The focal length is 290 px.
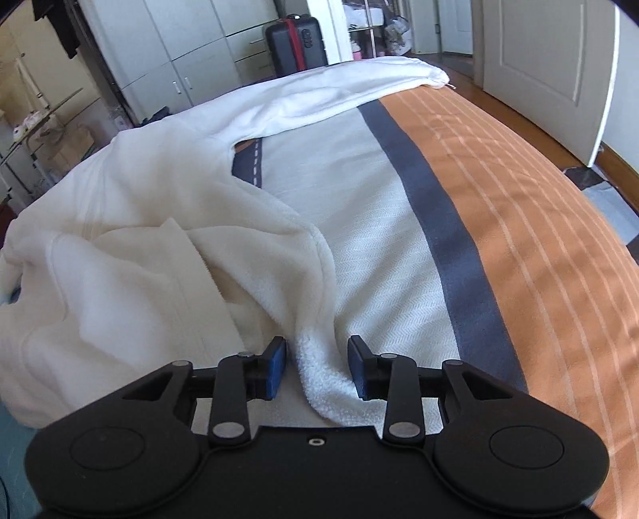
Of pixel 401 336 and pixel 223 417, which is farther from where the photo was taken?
pixel 401 336

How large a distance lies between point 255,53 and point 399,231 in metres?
1.879

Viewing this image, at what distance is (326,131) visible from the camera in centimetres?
30.8

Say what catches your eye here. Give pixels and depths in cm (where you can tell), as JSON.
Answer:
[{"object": "orange striped bedspread", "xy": [519, 224], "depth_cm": 18.8}, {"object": "cream fleece garment", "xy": [132, 224]}, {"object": "black suitcase", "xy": [296, 44], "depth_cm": 85.9}, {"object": "striped bed", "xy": [499, 224], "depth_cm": 19.1}]

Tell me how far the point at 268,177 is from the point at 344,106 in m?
0.150

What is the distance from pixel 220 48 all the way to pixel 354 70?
1.557 m

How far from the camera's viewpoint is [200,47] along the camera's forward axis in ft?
4.186

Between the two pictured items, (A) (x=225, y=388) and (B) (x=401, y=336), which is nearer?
(A) (x=225, y=388)

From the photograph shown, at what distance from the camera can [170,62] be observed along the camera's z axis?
4.153 feet

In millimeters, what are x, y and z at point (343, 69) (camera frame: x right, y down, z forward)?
(45, -327, 383)

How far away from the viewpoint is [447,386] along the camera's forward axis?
0.078 metres

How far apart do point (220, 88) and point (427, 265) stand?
6.256 ft

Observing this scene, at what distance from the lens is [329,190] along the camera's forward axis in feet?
0.816

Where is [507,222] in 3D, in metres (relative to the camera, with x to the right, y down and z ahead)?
(0.147, -0.042, 0.191)

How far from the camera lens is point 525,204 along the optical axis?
19.9cm

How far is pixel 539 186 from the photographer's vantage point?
0.213 meters

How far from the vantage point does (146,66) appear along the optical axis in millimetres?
1215

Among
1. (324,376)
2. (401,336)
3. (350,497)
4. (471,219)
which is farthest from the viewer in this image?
(471,219)
